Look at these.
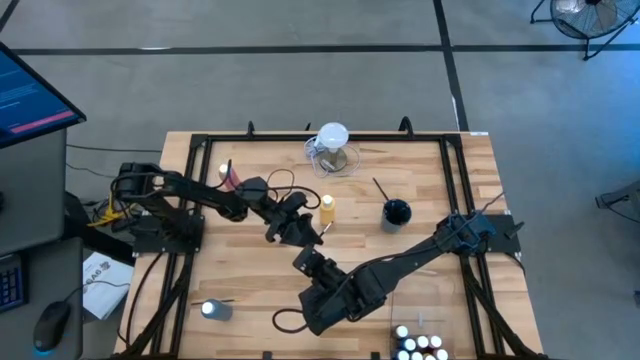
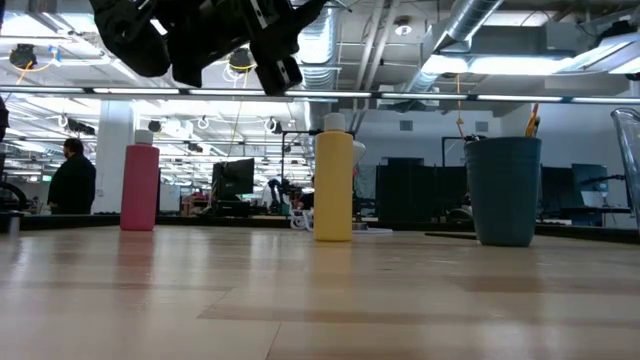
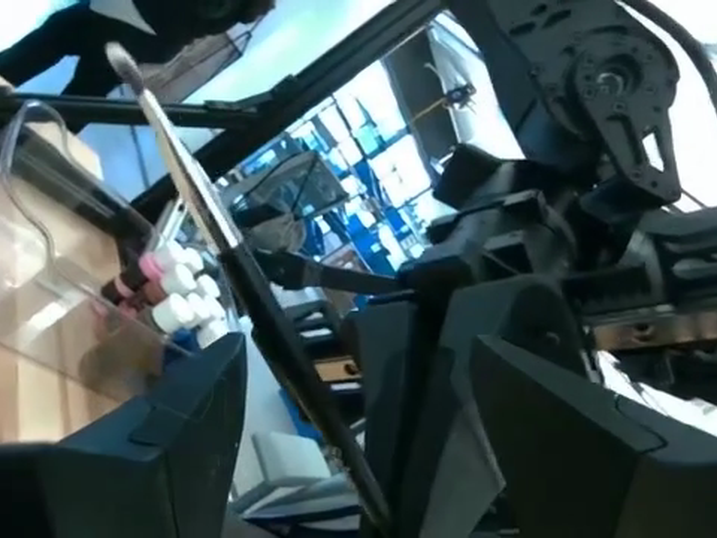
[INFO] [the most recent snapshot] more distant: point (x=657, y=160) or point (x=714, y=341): Point (x=657, y=160).
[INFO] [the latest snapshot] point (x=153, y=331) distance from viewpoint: 38cm.
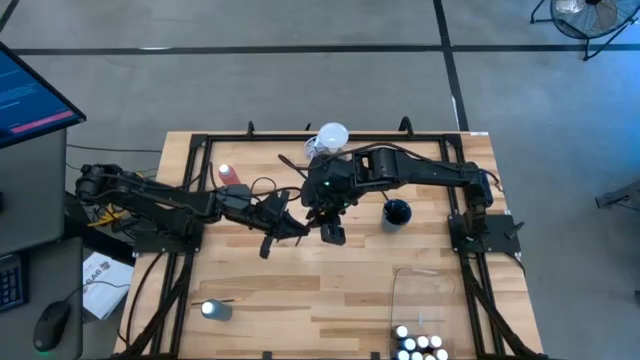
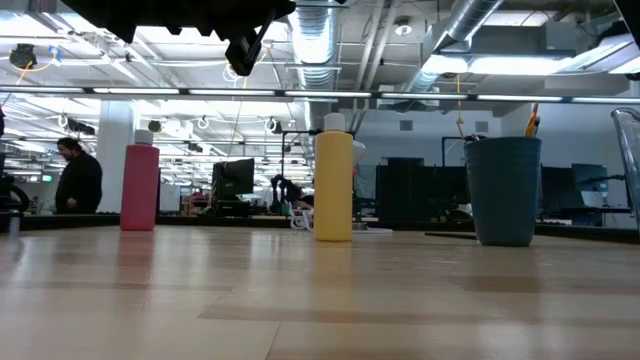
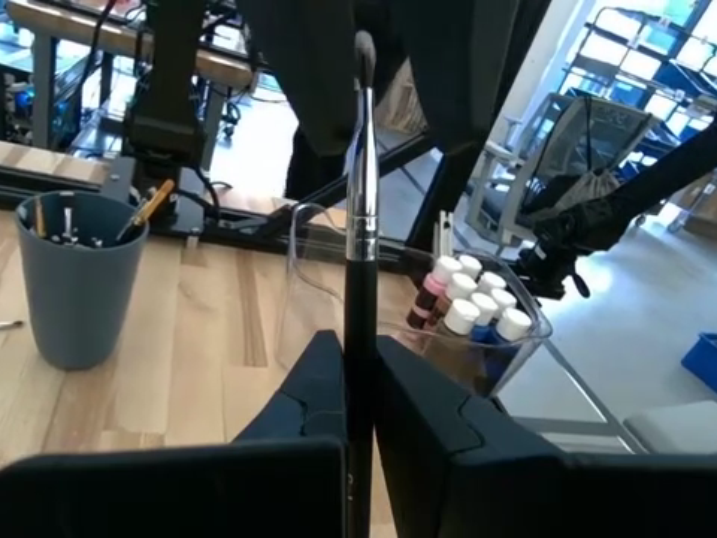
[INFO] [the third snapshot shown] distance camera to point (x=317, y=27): 422cm.
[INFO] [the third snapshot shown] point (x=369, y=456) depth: 12cm.
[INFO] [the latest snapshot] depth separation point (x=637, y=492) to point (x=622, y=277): 375cm.
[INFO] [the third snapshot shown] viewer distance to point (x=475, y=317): 14cm.
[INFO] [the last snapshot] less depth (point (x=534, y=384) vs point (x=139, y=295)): Point (x=139, y=295).
